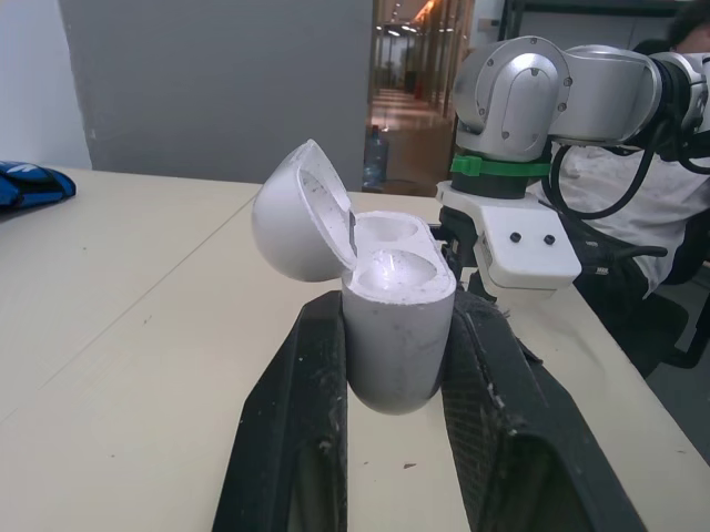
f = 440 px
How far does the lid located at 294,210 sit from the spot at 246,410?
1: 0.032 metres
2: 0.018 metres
1
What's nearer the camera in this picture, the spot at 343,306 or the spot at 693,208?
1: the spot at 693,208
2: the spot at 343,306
2
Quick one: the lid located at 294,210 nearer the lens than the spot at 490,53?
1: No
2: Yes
2
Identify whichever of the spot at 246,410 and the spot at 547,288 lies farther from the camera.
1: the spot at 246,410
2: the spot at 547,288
2
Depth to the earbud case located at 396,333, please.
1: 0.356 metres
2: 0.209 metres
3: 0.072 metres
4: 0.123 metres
3
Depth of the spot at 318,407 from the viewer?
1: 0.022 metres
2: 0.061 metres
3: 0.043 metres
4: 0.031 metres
2
